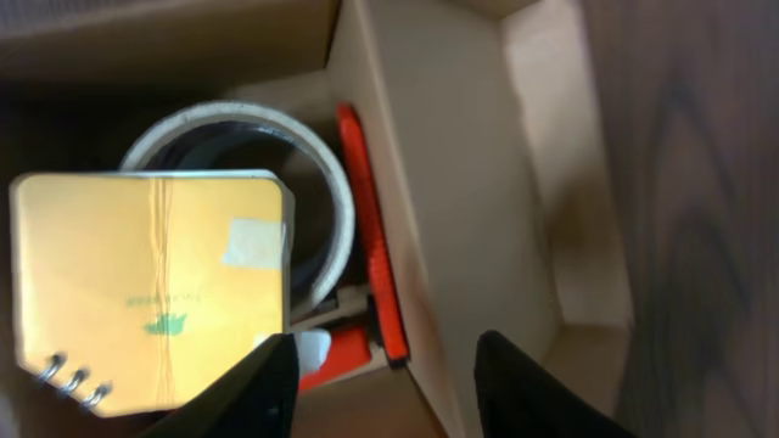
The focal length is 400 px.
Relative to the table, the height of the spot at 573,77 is 1.3 in.
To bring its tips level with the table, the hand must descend 5.6 in.
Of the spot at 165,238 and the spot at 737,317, the spot at 737,317 is lower.
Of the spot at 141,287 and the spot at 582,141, the spot at 141,287 is higher.
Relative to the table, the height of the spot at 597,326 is 1.2 in.
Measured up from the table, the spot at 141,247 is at 3.6 in.
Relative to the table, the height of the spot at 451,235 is 3.2 in.
